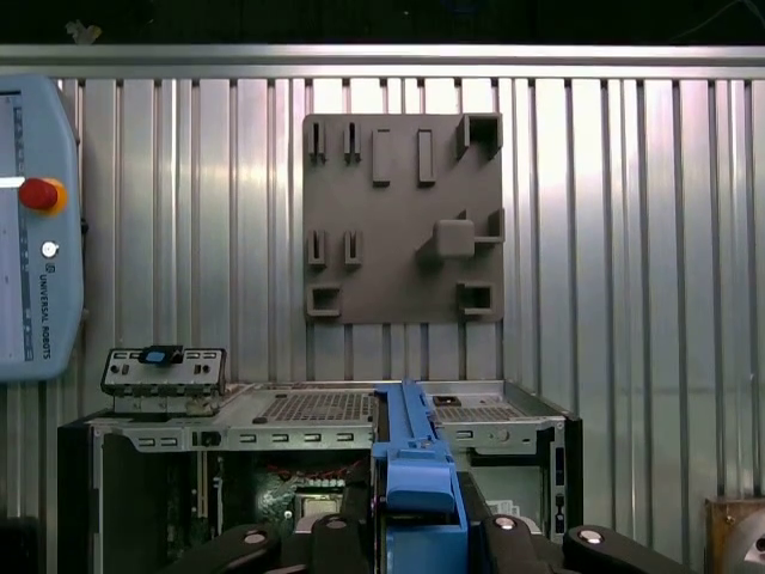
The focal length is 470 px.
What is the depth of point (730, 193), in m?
0.512
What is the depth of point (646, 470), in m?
0.504
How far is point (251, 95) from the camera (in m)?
0.495
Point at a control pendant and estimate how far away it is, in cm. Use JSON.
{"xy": [36, 229], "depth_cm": 44.3}
